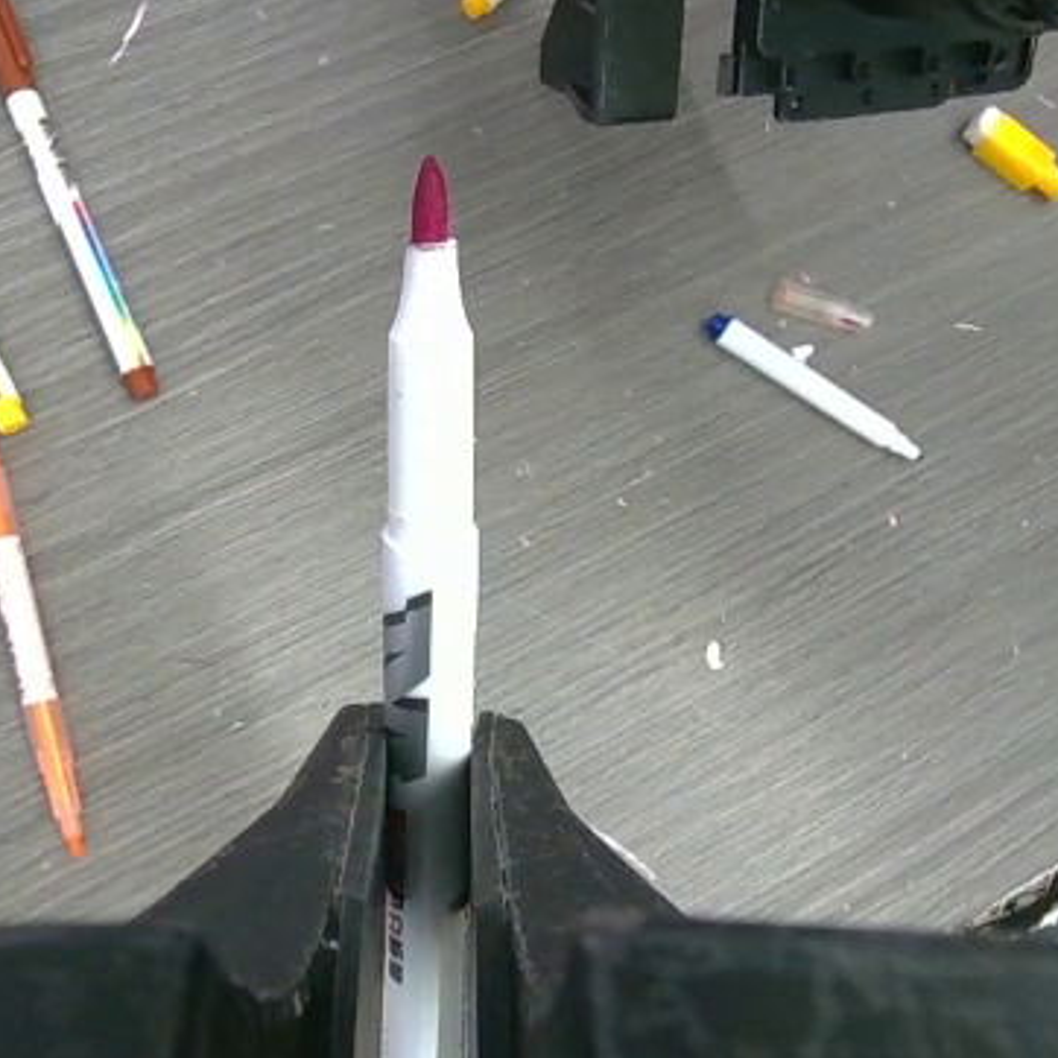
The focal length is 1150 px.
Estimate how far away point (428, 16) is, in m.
0.38
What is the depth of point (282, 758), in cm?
34.0
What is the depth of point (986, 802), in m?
0.38
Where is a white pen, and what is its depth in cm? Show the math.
Pixel: (732, 334)
Opposite edges: (708, 319), (915, 457)
Size in the image = √((915 - 708)² + (457 - 319)²) = 249 px
True size ≈ 8.5 cm
Distance from the camera = focal length × true size / size in the image = 1150 × 8.5 / 249 = 39.3 cm
